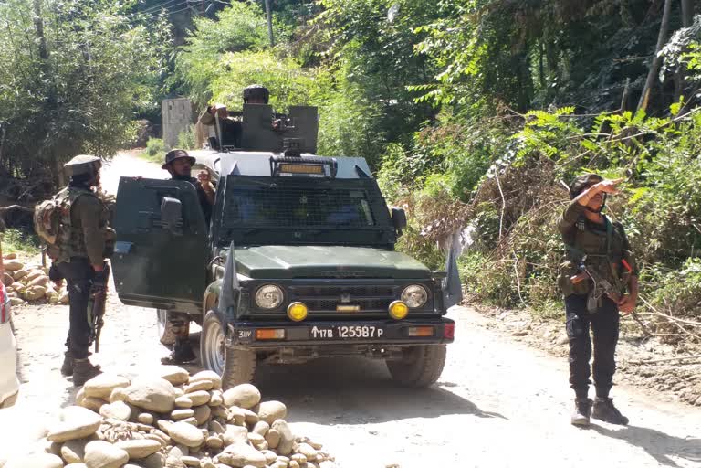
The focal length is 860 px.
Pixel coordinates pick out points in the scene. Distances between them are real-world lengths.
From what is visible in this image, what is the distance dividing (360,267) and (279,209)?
1.31m

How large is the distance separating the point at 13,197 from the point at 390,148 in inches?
305

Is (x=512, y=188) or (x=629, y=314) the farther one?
(x=512, y=188)

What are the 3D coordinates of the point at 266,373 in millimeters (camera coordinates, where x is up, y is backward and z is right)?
(-1276, -7867, -766)

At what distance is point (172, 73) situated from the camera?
1998 inches

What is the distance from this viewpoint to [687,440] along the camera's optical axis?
6.16 metres

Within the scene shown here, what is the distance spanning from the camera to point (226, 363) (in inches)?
259

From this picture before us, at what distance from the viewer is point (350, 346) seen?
21.8 feet

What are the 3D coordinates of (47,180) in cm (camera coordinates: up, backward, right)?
(107, -1722, -609)

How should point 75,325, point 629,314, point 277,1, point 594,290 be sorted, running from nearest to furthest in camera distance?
point 594,290
point 75,325
point 629,314
point 277,1

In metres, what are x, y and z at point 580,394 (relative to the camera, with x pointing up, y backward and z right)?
(-1.18, -6.32, 1.69)

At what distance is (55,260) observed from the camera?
748 cm

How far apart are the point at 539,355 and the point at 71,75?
11697mm

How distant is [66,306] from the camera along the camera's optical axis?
38.5ft

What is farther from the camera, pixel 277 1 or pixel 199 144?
pixel 277 1

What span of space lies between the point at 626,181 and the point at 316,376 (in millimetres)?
4751

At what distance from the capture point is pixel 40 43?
1673 cm

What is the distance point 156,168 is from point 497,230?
25195 mm

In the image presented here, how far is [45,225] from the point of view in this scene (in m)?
7.40

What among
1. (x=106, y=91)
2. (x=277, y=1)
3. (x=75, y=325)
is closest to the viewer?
(x=75, y=325)

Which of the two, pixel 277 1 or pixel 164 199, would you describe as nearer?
pixel 164 199

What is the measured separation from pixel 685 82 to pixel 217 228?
751 cm

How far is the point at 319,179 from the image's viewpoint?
7.96 metres
